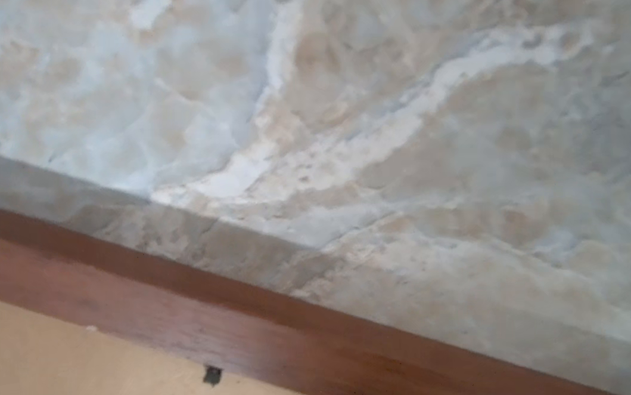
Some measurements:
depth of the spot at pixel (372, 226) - 9.6 centimetres
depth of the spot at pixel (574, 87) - 8.7 centimetres
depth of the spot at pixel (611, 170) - 8.8 centimetres
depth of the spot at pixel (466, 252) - 9.4 centimetres
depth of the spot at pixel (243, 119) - 9.6 centimetres
